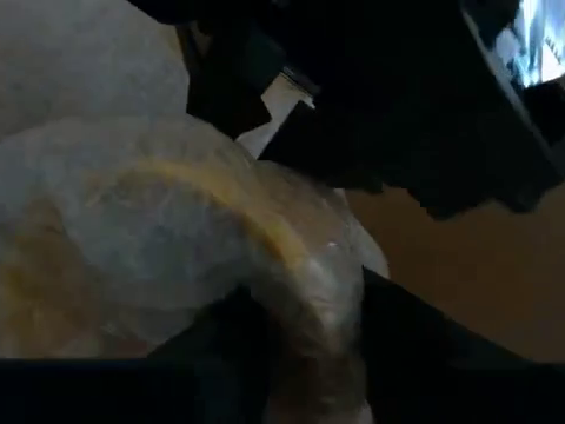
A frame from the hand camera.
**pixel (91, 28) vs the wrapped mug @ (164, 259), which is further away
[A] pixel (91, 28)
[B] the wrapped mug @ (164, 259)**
A

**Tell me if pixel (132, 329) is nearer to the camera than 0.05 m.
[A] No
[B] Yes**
A

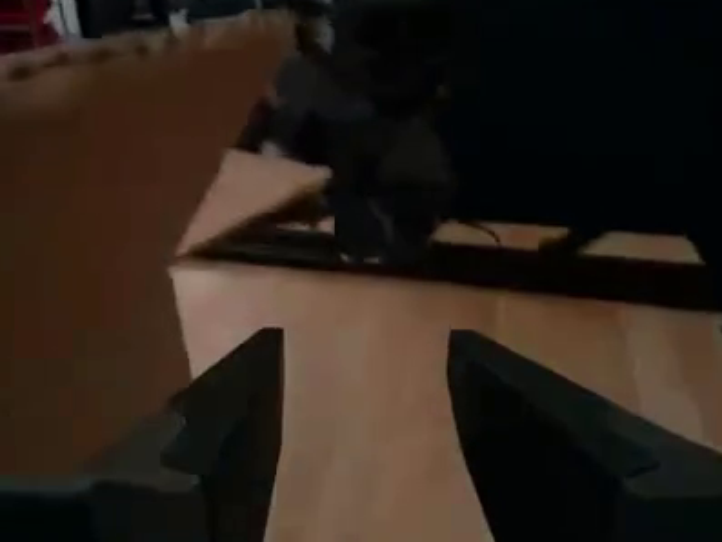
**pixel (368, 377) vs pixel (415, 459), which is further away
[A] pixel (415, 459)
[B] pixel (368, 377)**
B

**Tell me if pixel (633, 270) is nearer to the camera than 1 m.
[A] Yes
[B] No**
A

